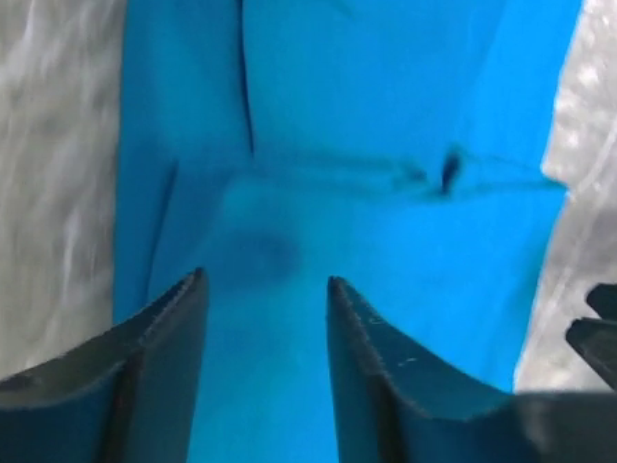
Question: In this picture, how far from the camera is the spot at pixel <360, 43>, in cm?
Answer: 18.0

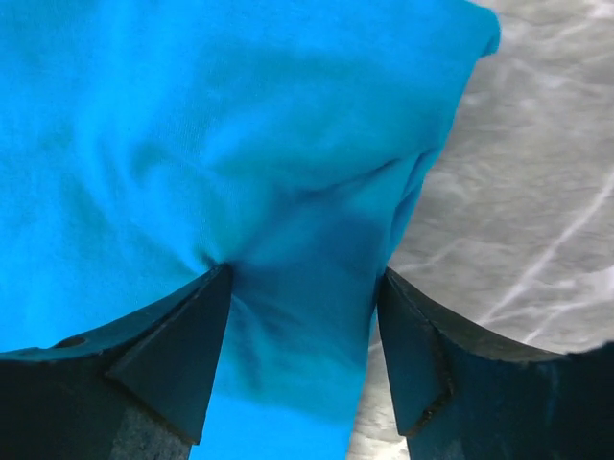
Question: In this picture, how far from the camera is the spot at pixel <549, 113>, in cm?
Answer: 11.9

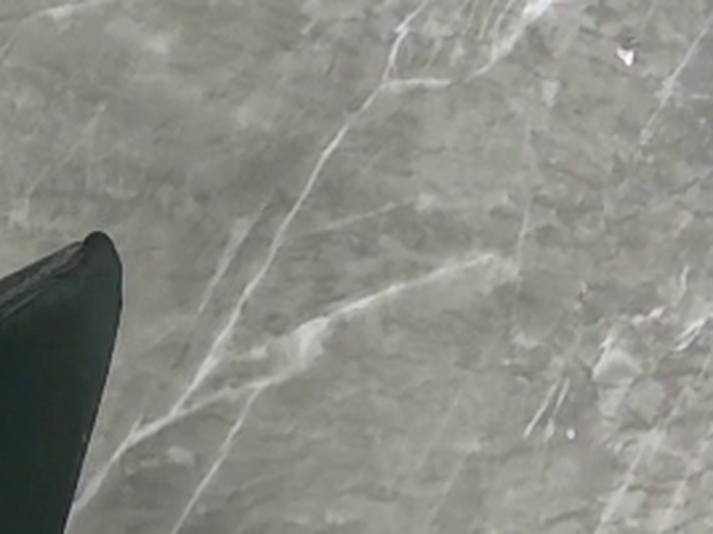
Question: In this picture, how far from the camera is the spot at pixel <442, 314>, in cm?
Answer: 38.7

